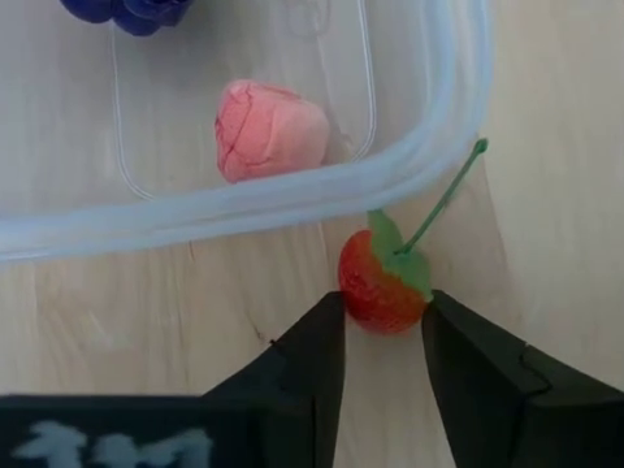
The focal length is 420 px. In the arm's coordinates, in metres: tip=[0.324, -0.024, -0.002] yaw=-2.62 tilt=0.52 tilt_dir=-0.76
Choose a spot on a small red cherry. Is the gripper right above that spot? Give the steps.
Small red cherry: pixel (378, 293)
Spot straight below the gripper: (383, 307)
Error right in the picture: about -0.002 m
Error up in the picture: about 0.003 m
Picture right, in the arm's axes = (cos(yaw), sin(yaw)) = (cos(-2.62), sin(-2.62)) = (-0.867, -0.498)
Picture up, in the arm's axes = (-sin(yaw), cos(yaw)) = (0.498, -0.867)
Move = error right * picture right + error up * picture up = -0.002 * (-0.867, -0.498) + 0.003 * (0.498, -0.867) = (0.003, -0.002) m
Target = tip + move = (0.324, -0.024) + (0.003, -0.002) = (0.327, -0.026) m
Distance to move = sqrt(0.003^2 + (-0.002)^2) = 0.004 m
Lined up (within 0.02 m)? 0.004 < 0.02, so yes
